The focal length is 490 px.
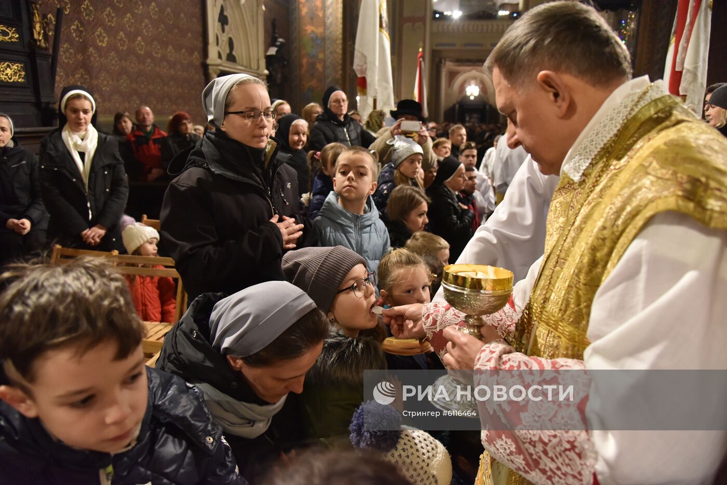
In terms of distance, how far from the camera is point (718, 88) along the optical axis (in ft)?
12.6

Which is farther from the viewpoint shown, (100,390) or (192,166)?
(192,166)

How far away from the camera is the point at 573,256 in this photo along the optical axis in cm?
99

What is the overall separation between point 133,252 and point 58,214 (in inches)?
29.2

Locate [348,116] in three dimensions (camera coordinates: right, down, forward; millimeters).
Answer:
(-170, -1451, 5602)

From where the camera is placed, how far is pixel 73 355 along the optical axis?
35.9 inches

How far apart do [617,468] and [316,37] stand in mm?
12091

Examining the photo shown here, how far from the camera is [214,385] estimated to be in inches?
54.5

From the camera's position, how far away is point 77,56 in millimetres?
6156

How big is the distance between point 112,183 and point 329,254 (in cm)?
295

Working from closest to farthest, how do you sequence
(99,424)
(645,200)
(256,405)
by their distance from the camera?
(645,200), (99,424), (256,405)

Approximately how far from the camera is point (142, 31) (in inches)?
290

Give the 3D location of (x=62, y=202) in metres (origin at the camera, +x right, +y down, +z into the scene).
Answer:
(-2.32, -0.31, 3.75)

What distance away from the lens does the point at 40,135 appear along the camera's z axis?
502cm

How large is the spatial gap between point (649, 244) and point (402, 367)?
135cm

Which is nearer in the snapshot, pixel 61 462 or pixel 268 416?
pixel 61 462

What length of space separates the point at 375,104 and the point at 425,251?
415 centimetres

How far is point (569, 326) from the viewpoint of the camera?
3.18 ft

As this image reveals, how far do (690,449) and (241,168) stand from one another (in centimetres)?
183

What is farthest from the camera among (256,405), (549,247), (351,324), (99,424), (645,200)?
(351,324)

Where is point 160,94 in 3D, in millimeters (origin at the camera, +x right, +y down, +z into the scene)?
(-3320, -2415, 7977)

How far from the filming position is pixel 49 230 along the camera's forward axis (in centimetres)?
433

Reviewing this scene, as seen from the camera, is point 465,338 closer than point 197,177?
Yes
